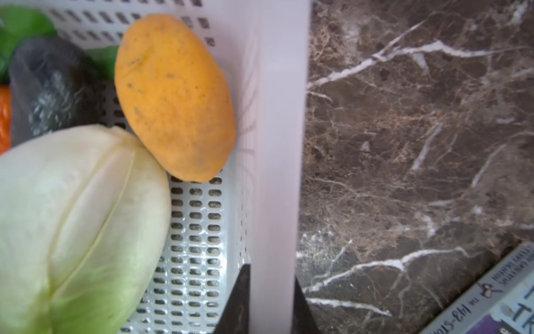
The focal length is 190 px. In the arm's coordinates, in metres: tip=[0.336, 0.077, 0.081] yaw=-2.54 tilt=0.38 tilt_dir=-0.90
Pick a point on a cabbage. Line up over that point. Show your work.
Cabbage: at (86, 197)
Spot straight below the gripper: (265, 220)
Offset right in the picture ≈ -0.076 m
Offset up in the picture ≈ 0.039 m
Picture right, in the arm's axes = (cos(yaw), sin(yaw)) = (cos(-2.54), sin(-2.54)) = (-0.824, -0.566)
Picture up, in the arm's axes = (-sin(yaw), cos(yaw)) = (0.566, -0.824)
Move = offset right × picture right + offset up × picture up = -0.076 × (-0.824, -0.566) + 0.039 × (0.566, -0.824) = (0.085, 0.011) m
Target = tip + move = (0.336, 0.077) + (0.085, 0.011) = (0.421, 0.088) m
Length of the move = √(0.085² + 0.011²) = 0.086 m
Lined up already (within 0.02 m)? 0.086 ≥ 0.02, so no
